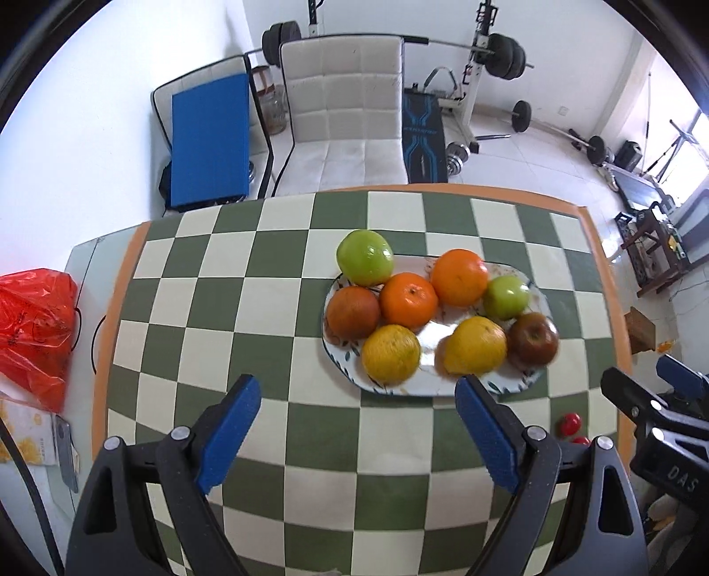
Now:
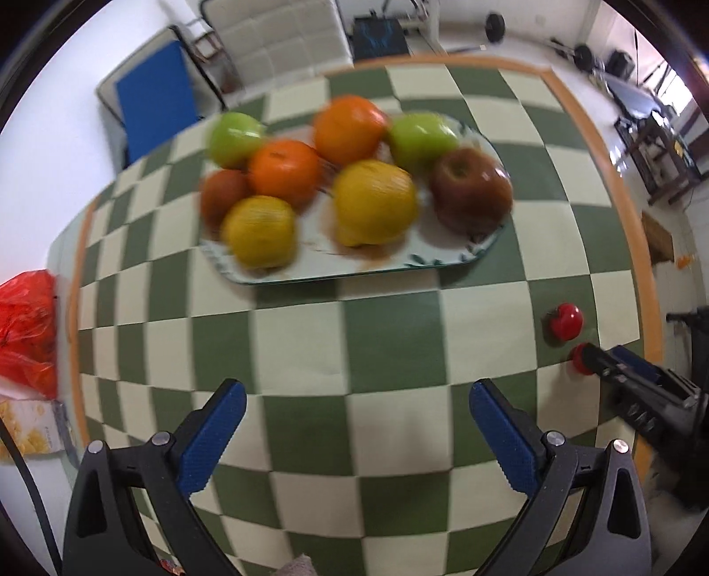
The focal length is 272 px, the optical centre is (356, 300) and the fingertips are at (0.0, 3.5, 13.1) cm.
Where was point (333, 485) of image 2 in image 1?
[405, 537]
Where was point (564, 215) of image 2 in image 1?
[579, 348]
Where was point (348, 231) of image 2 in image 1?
[458, 366]
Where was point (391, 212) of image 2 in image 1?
[492, 361]
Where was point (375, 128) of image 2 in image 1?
[482, 287]
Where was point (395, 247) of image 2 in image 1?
[479, 375]
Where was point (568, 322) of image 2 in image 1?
[571, 425]
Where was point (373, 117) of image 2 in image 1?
[482, 276]
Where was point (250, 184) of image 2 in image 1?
[383, 309]
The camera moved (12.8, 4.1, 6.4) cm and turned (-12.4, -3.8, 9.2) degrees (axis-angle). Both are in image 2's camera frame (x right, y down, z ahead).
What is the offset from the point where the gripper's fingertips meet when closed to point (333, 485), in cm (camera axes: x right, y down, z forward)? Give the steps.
Match in image 1: (405, 537)
Lens distortion: too large to triangulate
Estimated depth ≈ 19.5 cm
Right of the camera ≈ -2.0 cm
Down from the camera ≈ 16.0 cm
From the fingertips = (right, down, depth) − fingertips = (-2.0, 16.0, 19.5) − (0.0, 3.5, 13.1) = (-2.0, 12.5, 6.4) cm
Between the fingers? no
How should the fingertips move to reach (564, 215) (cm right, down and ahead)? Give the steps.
Match in image 1: (579, 348)
Lens distortion: too large to triangulate
Estimated depth ≈ 20.0 cm
Right of the camera ≈ 20.6 cm
Down from the camera ≈ -8.4 cm
From the fingertips = (right, down, depth) − fingertips = (20.6, -8.4, 20.0) − (0.0, 3.5, 13.1) = (20.6, -11.9, 6.9) cm
Between the fingers? no
